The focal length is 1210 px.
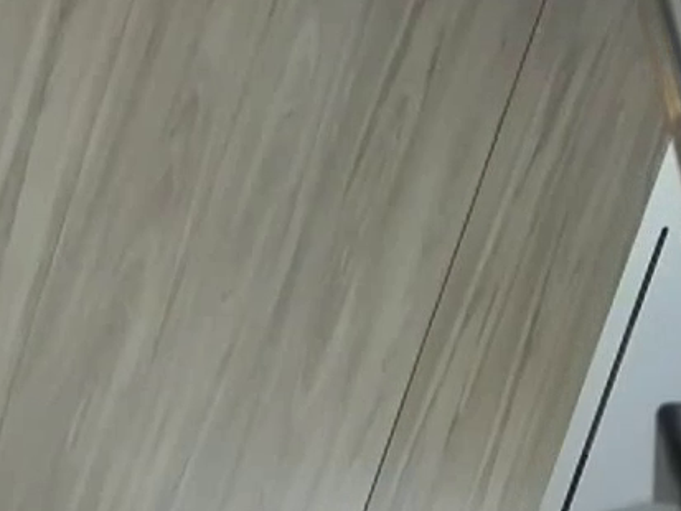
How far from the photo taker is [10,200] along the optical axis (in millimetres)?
1553

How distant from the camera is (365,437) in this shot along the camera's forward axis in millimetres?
2017

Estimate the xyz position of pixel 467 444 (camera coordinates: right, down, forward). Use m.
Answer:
(0.230, 0.342, 2.162)

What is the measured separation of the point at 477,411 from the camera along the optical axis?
215.7cm

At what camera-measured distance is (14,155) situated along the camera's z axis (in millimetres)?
1542

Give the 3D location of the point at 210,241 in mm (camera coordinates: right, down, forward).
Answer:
(-178, -18, 1736)

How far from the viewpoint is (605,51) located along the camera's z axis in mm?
2081

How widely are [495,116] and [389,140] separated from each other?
0.216m

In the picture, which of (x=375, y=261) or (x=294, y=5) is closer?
(x=294, y=5)

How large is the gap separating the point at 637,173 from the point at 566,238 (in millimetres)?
199

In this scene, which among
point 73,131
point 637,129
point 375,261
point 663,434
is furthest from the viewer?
point 637,129

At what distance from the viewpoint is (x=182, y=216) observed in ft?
5.579

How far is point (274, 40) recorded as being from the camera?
5.601ft

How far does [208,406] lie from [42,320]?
302 millimetres

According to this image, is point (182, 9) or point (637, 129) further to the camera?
point (637, 129)

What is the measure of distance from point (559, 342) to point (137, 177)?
0.924 metres

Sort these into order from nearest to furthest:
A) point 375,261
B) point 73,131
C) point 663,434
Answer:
point 663,434 < point 73,131 < point 375,261

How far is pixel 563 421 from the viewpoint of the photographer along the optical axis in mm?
2295

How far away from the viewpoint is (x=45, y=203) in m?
1.583

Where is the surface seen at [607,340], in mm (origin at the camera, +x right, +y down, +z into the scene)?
(104, 33, 463)

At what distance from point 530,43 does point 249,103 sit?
52.9 cm

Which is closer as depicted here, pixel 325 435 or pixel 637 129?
pixel 325 435

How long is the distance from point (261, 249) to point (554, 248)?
0.603 m
